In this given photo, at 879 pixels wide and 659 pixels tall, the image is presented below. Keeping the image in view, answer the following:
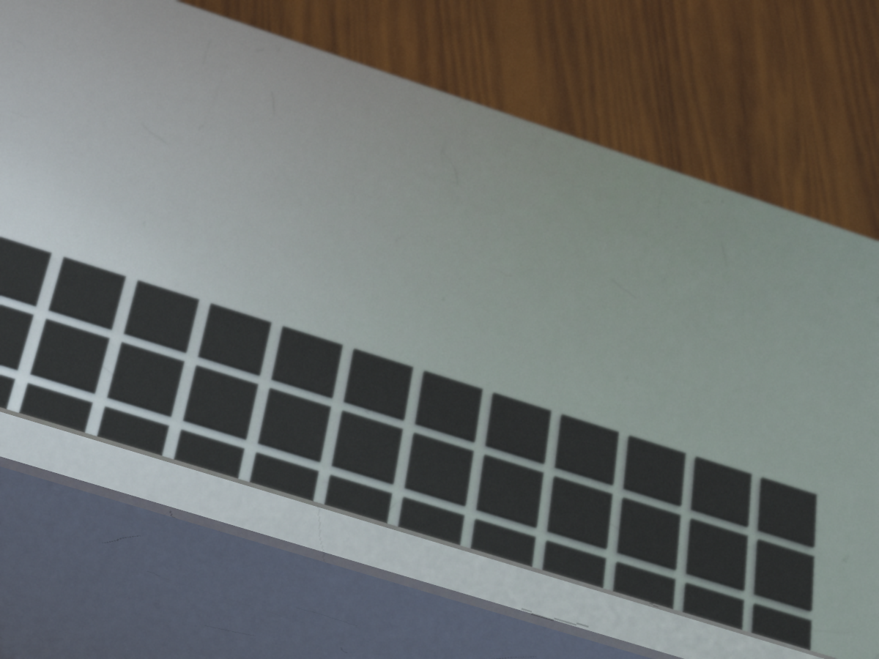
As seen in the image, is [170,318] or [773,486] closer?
[170,318]

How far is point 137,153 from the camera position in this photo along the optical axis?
23.43 inches

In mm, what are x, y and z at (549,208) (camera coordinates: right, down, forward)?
(30, -33, 633)

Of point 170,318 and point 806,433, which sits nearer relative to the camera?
point 170,318

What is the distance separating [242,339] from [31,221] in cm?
6.0

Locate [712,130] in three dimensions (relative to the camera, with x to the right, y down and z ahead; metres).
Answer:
(0.081, -0.059, 0.688)

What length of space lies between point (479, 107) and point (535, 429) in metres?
0.103

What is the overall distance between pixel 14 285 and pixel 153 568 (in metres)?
0.238

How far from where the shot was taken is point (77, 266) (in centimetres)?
56.9

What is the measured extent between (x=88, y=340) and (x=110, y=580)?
8.72 inches

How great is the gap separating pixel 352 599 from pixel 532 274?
297mm

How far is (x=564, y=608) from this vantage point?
0.324 metres

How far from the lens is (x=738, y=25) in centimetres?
71.5

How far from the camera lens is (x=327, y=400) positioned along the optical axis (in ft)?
1.887

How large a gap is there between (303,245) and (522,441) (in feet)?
0.249

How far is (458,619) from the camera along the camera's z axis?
1.076 ft

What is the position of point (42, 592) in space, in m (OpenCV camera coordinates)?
(-0.061, 0.040, 0.356)

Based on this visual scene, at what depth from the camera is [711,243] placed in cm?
64.7

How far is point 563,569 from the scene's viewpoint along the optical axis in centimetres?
57.2

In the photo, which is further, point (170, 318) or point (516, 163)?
point (516, 163)

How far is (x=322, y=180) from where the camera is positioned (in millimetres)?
611
